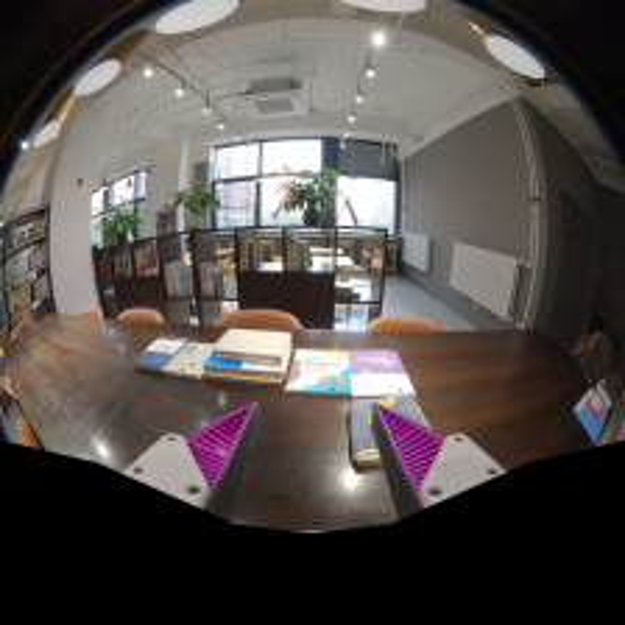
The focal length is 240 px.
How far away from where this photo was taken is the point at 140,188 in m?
5.050

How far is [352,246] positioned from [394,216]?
1472 mm

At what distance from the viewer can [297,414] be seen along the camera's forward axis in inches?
22.80

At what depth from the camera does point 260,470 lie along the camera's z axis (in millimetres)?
413

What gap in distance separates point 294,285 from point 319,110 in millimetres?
4965

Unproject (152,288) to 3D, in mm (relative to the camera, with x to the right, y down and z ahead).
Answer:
(-1502, -215, 1914)

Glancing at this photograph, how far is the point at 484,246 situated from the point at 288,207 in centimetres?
255.0

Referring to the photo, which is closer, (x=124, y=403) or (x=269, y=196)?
(x=124, y=403)

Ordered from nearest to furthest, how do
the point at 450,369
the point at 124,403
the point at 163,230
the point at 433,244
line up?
the point at 124,403, the point at 450,369, the point at 433,244, the point at 163,230

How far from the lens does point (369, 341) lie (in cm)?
96.3

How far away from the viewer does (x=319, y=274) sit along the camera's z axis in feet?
5.731

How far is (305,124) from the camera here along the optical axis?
4.379 metres

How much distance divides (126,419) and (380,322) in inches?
41.95

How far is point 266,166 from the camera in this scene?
5420mm

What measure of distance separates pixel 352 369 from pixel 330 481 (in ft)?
1.289

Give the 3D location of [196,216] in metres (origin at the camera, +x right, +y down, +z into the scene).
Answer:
(-1.023, -0.840, 1.858)

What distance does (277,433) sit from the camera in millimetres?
515

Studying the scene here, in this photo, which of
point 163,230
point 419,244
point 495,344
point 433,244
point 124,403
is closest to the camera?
point 124,403

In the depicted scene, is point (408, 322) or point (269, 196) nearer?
point (408, 322)

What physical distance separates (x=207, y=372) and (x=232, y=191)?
625.1cm

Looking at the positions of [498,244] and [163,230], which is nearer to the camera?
[498,244]

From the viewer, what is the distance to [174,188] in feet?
16.240

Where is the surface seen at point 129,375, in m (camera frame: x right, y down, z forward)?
(-0.646, 0.224, 0.655)
